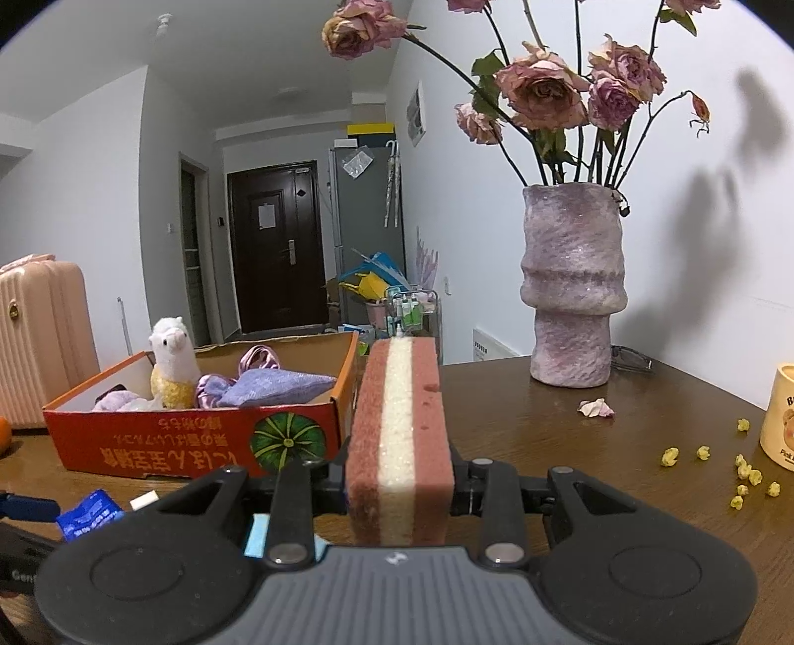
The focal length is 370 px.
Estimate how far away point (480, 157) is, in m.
1.137
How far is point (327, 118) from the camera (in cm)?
372.2
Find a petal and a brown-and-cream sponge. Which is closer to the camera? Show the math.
Petal: pixel (594, 408), depth: about 33.7 cm
Brown-and-cream sponge: pixel (399, 437), depth: about 10.7 cm
Compare the depths: 10.7 < 33.7
Answer: brown-and-cream sponge
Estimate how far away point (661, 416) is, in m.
0.317
